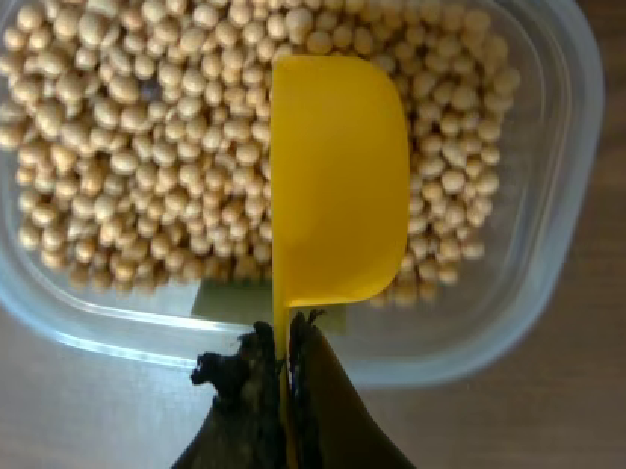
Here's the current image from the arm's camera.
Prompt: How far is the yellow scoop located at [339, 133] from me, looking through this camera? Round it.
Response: The depth is 0.10 meters.

